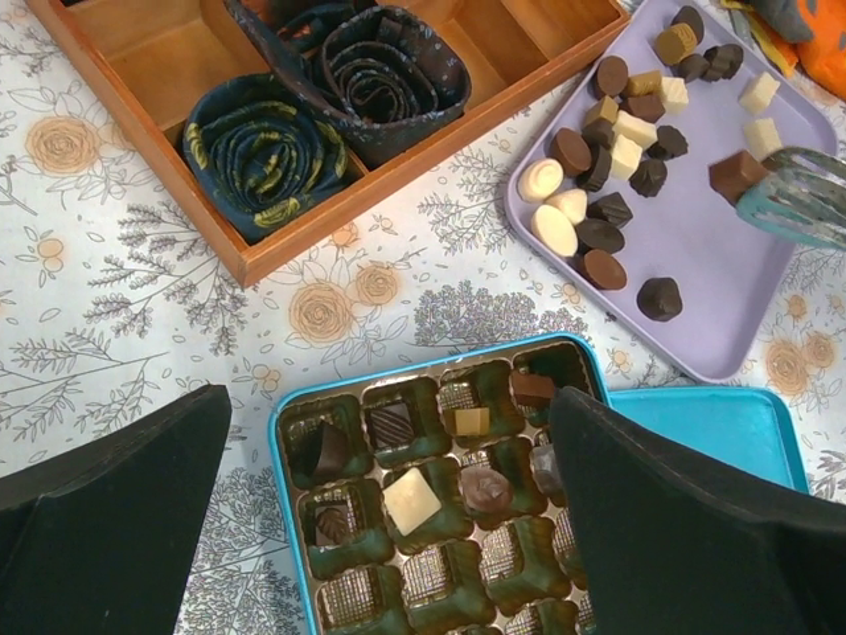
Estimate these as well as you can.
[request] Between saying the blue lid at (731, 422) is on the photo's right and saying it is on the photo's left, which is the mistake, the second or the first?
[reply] the second
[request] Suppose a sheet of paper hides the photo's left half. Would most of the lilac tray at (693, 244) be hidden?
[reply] no
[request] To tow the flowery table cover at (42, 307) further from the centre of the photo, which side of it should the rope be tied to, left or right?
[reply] left
